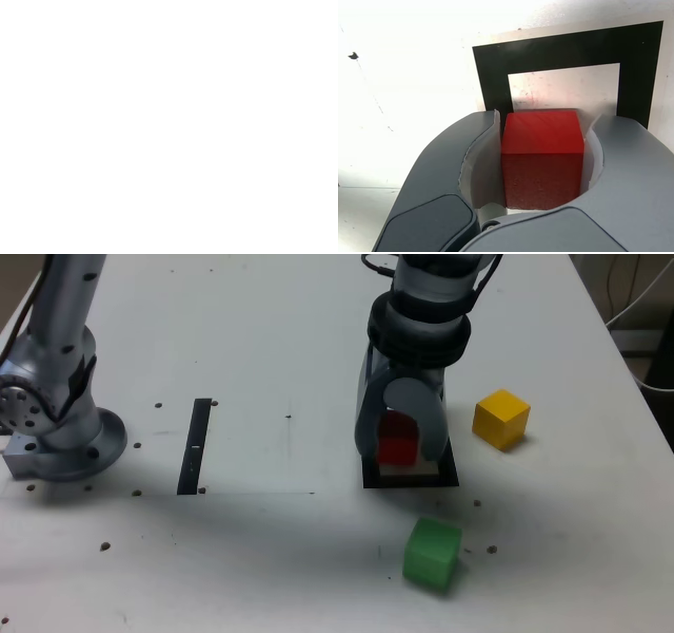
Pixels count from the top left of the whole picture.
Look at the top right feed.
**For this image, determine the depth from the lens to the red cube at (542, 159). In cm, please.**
Around 12.3 cm.

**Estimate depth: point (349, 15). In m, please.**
It's 0.149 m away.

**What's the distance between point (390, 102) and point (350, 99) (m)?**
Straight line: 0.032 m.

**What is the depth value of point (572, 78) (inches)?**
5.7 in from the camera.

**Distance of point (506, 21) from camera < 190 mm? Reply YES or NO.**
YES

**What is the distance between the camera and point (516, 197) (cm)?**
13.6 cm or so.

